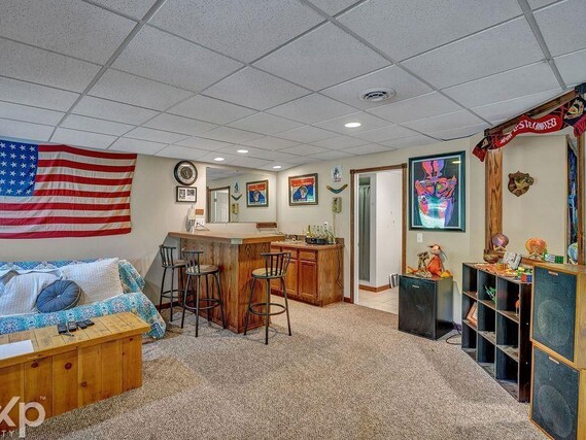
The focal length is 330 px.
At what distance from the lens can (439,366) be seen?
302 cm

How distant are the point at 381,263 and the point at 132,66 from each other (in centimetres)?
514

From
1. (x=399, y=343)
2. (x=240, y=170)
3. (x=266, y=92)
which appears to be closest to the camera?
(x=266, y=92)

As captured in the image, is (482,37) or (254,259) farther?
(254,259)

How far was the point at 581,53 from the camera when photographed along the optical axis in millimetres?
1831

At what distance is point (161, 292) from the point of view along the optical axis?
15.5 ft

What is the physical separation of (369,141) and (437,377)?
2.67 meters

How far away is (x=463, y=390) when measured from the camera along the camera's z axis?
260 cm

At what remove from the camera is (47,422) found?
2.23 meters

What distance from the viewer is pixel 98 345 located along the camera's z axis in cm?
253

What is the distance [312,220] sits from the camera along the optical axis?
577cm

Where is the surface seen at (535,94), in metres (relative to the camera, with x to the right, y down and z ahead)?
(1.83, -0.95, 2.46)

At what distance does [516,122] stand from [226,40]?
2.74m

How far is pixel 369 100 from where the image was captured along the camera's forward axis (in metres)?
2.59

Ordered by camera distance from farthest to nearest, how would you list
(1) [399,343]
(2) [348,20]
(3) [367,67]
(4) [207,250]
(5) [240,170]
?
(5) [240,170]
(4) [207,250]
(1) [399,343]
(3) [367,67]
(2) [348,20]

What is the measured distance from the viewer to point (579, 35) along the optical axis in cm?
166

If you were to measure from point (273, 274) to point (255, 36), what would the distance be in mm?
2503

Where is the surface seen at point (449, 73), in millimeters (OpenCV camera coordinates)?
(1021, -954, 2124)

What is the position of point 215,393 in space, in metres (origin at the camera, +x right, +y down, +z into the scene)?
(-0.60, 1.35, 2.55)

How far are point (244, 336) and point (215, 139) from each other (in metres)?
2.34

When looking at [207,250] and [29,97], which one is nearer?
[29,97]

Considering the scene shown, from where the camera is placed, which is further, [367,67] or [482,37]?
[367,67]

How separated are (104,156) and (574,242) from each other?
17.5 ft
